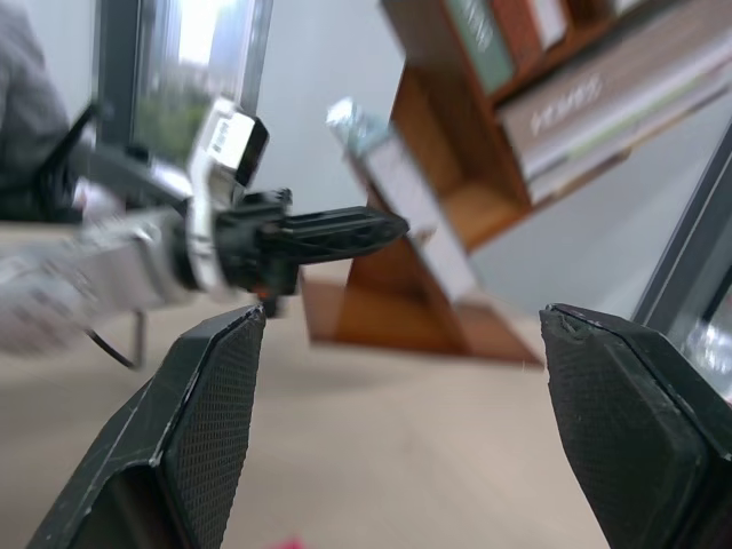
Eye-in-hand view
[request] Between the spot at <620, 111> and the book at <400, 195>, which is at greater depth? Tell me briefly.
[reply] Farther: the spot at <620, 111>
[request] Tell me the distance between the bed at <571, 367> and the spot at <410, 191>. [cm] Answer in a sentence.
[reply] This photo doesn't show any bed.
